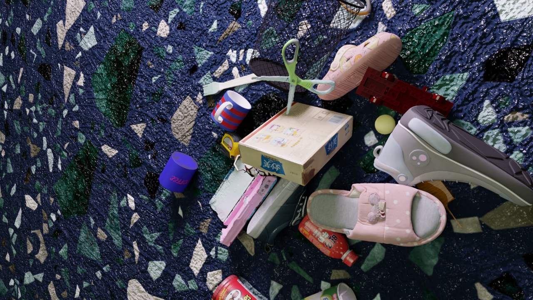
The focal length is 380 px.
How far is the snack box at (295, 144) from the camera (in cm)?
79.4
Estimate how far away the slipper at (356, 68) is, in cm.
78.9
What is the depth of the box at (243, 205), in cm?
96.9
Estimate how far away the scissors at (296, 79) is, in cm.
76.9
